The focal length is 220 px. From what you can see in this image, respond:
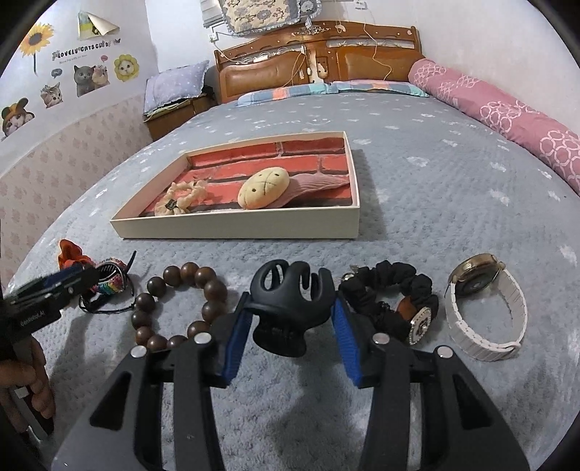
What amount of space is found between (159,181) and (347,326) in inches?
15.70

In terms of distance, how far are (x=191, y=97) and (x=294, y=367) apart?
6.557ft

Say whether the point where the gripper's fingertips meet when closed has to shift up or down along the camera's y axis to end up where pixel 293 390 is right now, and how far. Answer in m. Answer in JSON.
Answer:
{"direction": "down", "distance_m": 0.053}

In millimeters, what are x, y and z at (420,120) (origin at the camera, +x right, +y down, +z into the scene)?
(383, -348, 516)

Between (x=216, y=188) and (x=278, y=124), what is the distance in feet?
1.339

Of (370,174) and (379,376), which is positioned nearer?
(379,376)

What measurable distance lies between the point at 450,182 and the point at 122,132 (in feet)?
7.137

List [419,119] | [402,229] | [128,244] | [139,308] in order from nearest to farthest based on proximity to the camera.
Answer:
[139,308] → [402,229] → [128,244] → [419,119]

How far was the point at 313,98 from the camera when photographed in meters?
1.056

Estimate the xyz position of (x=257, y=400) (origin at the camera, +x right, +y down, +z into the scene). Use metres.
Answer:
(-0.020, 0.096, 0.106)

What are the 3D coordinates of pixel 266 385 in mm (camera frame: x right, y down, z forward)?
(-15, 89, 113)

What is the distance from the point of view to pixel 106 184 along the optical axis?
55.7cm

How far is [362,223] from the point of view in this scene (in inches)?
8.34

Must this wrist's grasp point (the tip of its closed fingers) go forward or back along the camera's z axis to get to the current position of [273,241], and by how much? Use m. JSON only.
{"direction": "forward", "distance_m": 0.083}

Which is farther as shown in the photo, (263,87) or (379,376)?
(263,87)

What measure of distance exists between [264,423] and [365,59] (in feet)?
6.528

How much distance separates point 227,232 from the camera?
217 millimetres

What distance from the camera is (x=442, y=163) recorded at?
286mm

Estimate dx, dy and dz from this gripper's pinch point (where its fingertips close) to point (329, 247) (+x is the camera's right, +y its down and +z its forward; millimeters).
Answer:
(32, -27, 66)

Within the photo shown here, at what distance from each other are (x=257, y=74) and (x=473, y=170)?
1838 mm

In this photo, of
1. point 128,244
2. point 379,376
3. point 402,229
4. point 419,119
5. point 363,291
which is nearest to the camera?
point 379,376

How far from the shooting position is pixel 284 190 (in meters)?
0.225

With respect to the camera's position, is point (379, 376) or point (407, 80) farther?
point (407, 80)

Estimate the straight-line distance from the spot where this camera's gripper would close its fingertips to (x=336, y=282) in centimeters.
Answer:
5.1

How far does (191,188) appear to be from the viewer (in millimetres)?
290

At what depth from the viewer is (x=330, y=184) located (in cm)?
25.1

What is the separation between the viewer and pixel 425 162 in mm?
294
